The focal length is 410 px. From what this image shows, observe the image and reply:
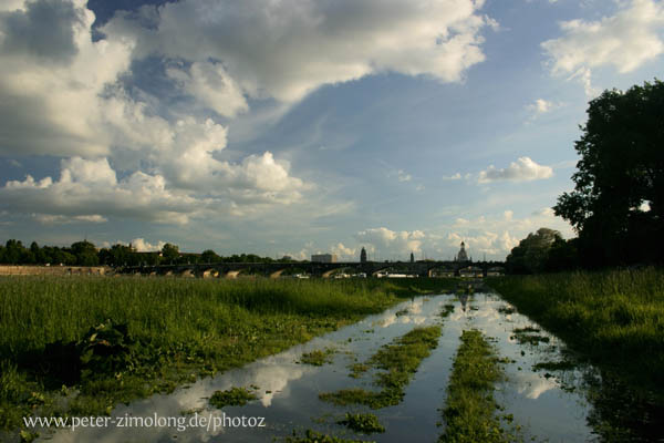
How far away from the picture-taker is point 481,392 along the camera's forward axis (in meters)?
8.49

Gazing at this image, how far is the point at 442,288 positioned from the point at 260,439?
59331 millimetres

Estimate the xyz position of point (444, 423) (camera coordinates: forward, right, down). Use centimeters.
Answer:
(692, 191, 343)

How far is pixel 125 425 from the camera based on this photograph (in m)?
6.75

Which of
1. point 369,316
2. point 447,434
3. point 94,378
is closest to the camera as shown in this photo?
point 447,434

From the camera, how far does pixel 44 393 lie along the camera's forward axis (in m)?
8.00

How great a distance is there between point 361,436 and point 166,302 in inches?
486

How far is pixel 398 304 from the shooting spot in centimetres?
3338

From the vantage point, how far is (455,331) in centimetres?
1759

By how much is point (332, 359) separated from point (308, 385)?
2.80m

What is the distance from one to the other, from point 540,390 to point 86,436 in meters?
8.75

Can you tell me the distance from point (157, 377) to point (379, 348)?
23.1 feet

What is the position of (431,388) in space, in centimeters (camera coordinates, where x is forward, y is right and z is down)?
(901, 219, 368)

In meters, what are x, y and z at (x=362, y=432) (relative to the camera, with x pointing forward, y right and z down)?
(6.47, 0.48, 3.34)

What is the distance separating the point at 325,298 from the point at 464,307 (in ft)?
36.1

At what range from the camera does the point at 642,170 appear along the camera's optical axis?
35.6 metres

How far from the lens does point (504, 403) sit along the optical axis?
7.89m

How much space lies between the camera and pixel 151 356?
11.0 metres

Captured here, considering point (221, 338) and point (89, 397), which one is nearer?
point (89, 397)

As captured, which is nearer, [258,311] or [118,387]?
[118,387]

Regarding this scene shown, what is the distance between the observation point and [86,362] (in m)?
9.04

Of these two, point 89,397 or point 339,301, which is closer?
point 89,397

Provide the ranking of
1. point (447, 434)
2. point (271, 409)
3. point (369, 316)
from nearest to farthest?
point (447, 434) → point (271, 409) → point (369, 316)
